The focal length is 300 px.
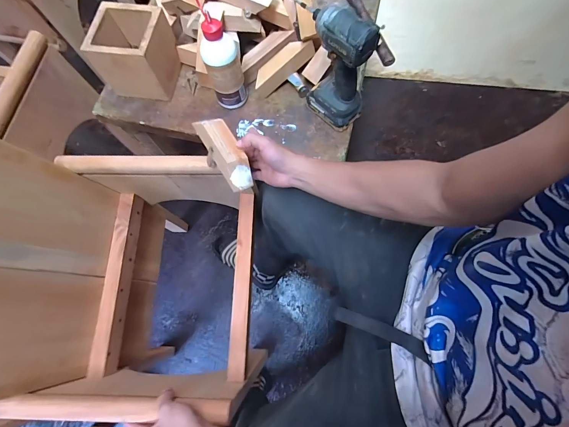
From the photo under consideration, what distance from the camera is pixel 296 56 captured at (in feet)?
2.182

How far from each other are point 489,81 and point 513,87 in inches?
4.35

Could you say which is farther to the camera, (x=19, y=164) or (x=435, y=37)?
(x=435, y=37)

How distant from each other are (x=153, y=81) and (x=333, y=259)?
1.785 feet

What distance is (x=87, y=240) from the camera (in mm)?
637

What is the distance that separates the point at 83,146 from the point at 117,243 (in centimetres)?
97.5

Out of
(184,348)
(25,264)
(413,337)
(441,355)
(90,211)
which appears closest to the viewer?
(441,355)

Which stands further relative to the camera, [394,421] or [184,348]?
[184,348]

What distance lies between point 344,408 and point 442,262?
27.8 centimetres

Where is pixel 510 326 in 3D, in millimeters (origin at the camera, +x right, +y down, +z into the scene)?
(223, 111, 292)

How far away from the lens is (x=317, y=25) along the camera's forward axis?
498 mm

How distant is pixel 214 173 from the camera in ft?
1.973

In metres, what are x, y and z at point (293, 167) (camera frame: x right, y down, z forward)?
(0.017, -0.079, 0.513)

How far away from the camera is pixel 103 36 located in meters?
0.703

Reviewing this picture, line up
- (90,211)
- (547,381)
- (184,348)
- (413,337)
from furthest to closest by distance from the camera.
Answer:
(184,348), (90,211), (413,337), (547,381)

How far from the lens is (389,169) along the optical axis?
448 mm

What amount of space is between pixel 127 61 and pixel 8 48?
3.726ft

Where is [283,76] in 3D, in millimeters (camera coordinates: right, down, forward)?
(0, -317, 695)

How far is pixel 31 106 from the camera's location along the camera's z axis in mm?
777

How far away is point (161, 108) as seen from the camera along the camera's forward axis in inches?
27.86

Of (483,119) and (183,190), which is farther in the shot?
(483,119)

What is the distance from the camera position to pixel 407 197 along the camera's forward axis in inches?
16.67

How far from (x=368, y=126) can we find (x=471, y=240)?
85.3 centimetres
